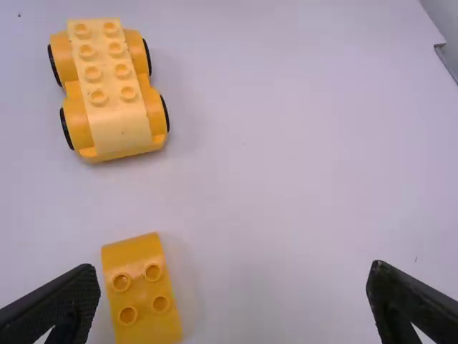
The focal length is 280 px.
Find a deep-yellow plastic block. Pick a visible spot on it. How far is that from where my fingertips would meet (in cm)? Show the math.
Where the fingertips would meet: pixel (231, 278), depth ≈ 9.5 cm
Deep-yellow plastic block: pixel (145, 317), depth ≈ 13.8 cm
Ahead = object depth − fingertip depth = 13.8 − 9.5 = 4.3 cm
Right of the fingertips ≈ -4.2 cm
Down from the fingertips ≈ 3.5 cm
Total distance = √(ahead² + right² + down²) = √(4.3² + (-4.2)² + 3.5²) = 7.0 cm
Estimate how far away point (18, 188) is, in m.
0.163
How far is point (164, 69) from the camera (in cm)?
21.8
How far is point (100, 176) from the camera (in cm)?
17.7
